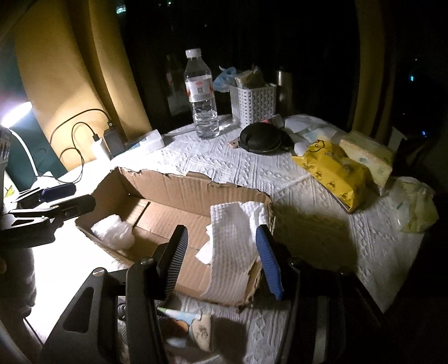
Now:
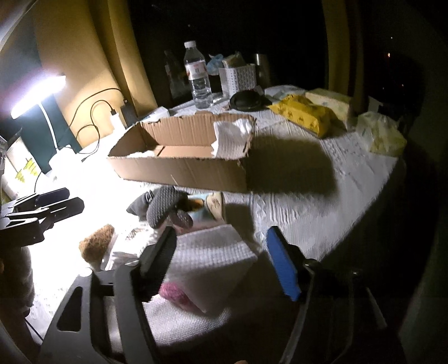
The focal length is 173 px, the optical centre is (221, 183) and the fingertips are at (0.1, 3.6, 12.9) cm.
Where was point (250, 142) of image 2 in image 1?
[260, 270]
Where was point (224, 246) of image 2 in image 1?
out of view
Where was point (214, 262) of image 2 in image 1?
out of view
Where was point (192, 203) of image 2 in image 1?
[174, 326]
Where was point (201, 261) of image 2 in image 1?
out of view
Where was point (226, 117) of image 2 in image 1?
[231, 191]
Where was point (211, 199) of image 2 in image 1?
[198, 325]
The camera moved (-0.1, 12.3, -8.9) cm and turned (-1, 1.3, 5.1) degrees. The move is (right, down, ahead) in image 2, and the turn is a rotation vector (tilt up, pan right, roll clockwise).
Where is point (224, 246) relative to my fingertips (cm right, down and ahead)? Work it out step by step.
In image 1: out of view, so can't triangulate
Depth ≈ 17.3 cm
Right of the camera ≈ 0.2 cm
Down from the camera ≈ 6.6 cm
From the fingertips = (right, down, depth) - fingertips = (0.2, 6.6, 17.3) - (0.1, 3.6, 12.9) = (0.1, 3.0, 4.4) cm
Is that point where the fingertips would close? no
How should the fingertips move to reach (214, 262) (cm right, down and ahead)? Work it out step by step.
In image 1: out of view, so can't triangulate
Depth ≈ 14.6 cm
Right of the camera ≈ -0.7 cm
Down from the camera ≈ 7.2 cm
From the fingertips = (right, down, depth) - fingertips = (-0.7, 7.2, 14.6) - (0.1, 3.6, 12.9) = (-0.8, 3.6, 1.7) cm
Is that point where the fingertips would close? no
